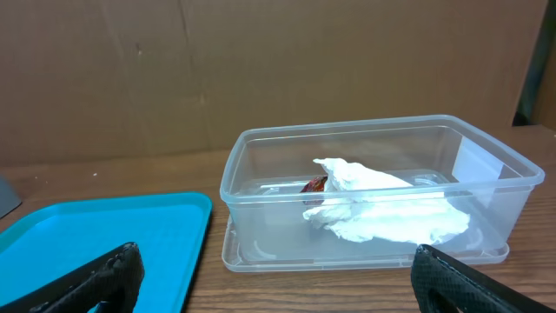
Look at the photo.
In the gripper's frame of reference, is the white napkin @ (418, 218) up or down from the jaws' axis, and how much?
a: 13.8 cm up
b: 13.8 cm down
b
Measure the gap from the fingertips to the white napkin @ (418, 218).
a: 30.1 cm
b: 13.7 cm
a
